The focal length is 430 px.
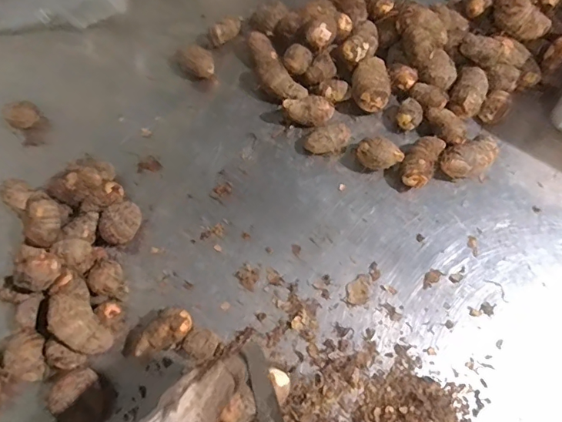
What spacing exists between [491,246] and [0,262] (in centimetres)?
64.3

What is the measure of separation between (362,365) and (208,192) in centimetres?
30.4

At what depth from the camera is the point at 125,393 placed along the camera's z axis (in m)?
0.50

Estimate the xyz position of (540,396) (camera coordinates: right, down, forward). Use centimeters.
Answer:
(29.5, 21.2, 49.0)

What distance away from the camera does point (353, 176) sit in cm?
60.8

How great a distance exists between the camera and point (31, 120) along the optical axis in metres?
0.64

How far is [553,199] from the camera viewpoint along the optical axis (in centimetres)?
58.2

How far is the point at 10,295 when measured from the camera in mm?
532

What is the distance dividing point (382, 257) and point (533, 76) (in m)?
0.35

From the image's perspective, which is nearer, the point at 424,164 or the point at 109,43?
the point at 424,164

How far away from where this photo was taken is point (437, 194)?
0.59 m

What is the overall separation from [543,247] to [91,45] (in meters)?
0.75

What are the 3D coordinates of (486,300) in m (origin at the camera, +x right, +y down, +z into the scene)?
(0.256, 0.112, 0.536)

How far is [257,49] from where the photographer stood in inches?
26.04

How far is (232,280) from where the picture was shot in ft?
1.81

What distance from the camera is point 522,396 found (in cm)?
49.1

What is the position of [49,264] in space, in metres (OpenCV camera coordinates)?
(-0.263, 0.061, 0.488)

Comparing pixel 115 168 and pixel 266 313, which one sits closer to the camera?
pixel 266 313

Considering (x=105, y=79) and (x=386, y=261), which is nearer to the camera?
(x=386, y=261)

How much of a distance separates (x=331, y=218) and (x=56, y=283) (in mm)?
351

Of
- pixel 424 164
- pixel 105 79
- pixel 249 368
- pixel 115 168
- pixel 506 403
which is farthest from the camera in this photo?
pixel 105 79

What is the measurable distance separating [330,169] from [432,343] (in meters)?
0.26

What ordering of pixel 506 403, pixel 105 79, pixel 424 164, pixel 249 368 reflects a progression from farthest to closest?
pixel 105 79 > pixel 424 164 > pixel 506 403 > pixel 249 368
